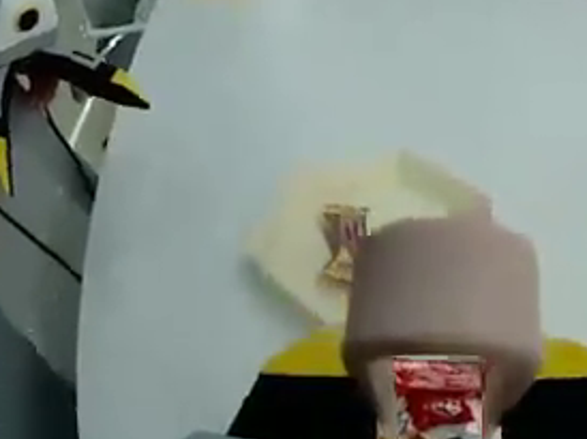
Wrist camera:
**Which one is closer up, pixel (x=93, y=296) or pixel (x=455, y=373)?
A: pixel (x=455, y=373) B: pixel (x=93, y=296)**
A: pixel (x=455, y=373)

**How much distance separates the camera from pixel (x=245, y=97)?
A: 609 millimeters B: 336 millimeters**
A: 609 millimeters

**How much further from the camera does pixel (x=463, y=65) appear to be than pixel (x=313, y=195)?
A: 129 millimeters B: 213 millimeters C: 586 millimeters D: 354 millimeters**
B: 213 millimeters

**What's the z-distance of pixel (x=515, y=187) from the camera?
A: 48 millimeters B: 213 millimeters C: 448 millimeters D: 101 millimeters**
C: 448 millimeters

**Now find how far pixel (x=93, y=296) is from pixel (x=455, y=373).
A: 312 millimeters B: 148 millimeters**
A: 312 millimeters

